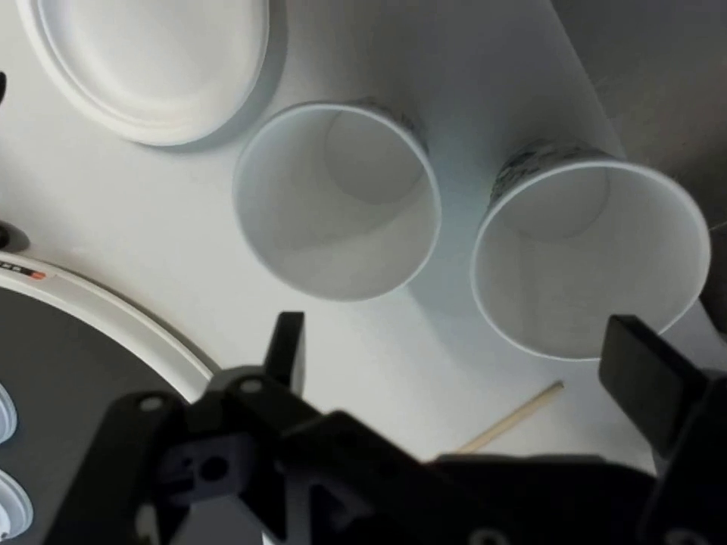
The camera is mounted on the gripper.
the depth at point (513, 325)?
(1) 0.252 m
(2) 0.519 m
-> (1) 0.252 m
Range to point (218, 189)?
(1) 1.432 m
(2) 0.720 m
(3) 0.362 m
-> (3) 0.362 m
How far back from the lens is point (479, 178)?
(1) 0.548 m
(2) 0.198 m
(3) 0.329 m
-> (3) 0.329 m
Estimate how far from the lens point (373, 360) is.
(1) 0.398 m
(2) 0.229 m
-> (1) 0.398 m
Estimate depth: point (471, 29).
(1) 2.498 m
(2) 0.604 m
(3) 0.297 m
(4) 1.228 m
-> (3) 0.297 m
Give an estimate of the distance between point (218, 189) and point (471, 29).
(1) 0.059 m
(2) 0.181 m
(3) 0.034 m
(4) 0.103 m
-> (2) 0.181 m
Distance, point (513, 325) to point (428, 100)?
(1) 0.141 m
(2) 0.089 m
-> (1) 0.141 m
